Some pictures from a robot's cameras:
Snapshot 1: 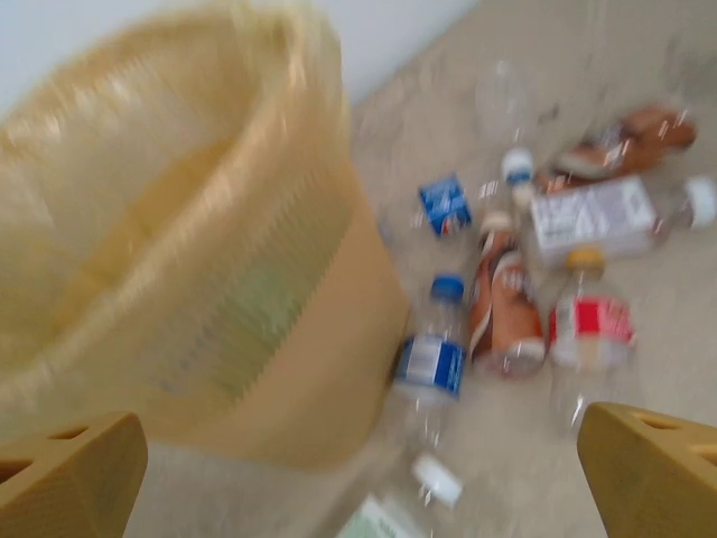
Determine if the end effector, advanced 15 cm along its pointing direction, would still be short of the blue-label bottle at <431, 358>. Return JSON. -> {"result": true}
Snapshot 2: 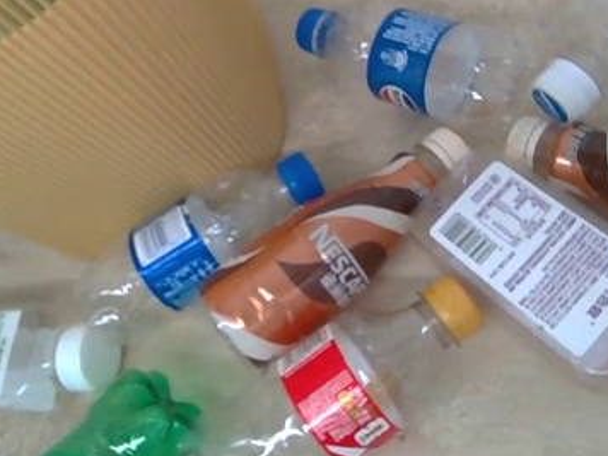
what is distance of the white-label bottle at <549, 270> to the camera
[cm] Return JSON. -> {"result_cm": 30.9}
